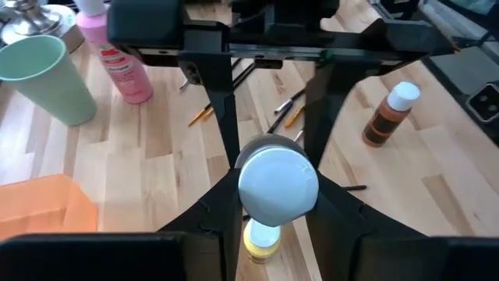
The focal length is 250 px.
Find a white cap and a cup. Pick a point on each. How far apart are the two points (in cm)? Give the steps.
White cap: at (404, 94), depth ≈ 28.0 cm
Cup: at (40, 78), depth ≈ 29.5 cm
Gap across the image ≈ 42.0 cm
Depth gap = 29.5 - 28.0 = 1.5 cm
Distance = √(gap across the image² + depth gap²) = √(42.0² + 1.5²) = 42.0 cm
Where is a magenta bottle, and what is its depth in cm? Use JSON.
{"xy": [123, 66], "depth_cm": 34.2}
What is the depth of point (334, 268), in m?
0.075
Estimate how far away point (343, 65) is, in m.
0.144
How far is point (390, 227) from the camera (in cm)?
6.1
